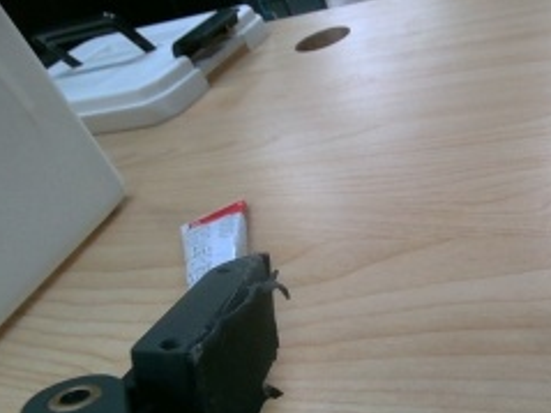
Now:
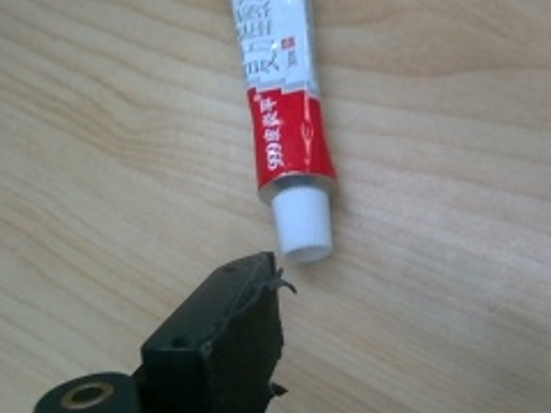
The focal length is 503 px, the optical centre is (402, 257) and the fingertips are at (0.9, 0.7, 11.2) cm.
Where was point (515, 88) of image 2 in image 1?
[402, 266]
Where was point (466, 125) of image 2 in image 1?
[368, 300]
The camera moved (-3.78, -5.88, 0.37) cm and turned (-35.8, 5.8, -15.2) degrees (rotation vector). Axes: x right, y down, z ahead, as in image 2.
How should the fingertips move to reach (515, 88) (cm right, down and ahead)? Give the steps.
Same point in image 1: (402, 266)
Lens distortion: small
Corrected for the turn = (402, 266) rotated by (35.8, -5.8, 15.2) degrees = (390, -97)
Parallax in y = -97 − 88 = -185 px
Pixels from centre = -97 − 257 = -354 px
Depth = (focal length × move down − pixels from centre × move ahead) / parallax = (503 × (-5.88) − (-354) × 0.37) / (-185) = (-2957.64 − (-130.98)) / (-185) = -2826.66 / (-185) = 15.3 cm
Right of the camera = (x − centre x) × depth / focal length = (515 − 402) × 15.3 / 503 = 3.4 cm
Down from the camera = (y − centre y) × depth / focal length = (88 − 257) × 15.3 / 503 = -5.1 cm
Offset = (right, down, depth) − fingertips = (3.4, -5.1, 15.3) − (0.9, 0.7, 11.2) = (2.5, -5.8, 4.1) cm
Is that point where the fingertips would close? no
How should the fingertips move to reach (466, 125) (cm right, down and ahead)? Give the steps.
Same point in image 1: (368, 300)
Lens distortion: small
Corrected for the turn = (368, 300) rotated by (35.8, -5.8, 15.2) degrees = (341, -64)
Parallax in y = -64 − 125 = -189 px
Pixels from centre = -64 − 257 = -321 px
Depth = (focal length × move down − pixels from centre × move ahead) / parallax = (503 × (-5.88) − (-321) × 0.37) / (-189) = (-2957.64 − (-118.77)) / (-189) = -2838.87 / (-189) = 15.0 cm
Right of the camera = (x − centre x) × depth / focal length = (466 − 402) × 15.0 / 503 = 1.9 cm
Down from the camera = (y − centre y) × depth / focal length = (125 − 257) × 15.0 / 503 = -3.9 cm
Offset = (right, down, depth) − fingertips = (1.9, -3.9, 15.0) − (0.9, 0.7, 11.2) = (1.0, -4.6, 3.8) cm
Is that point where the fingertips would close? no
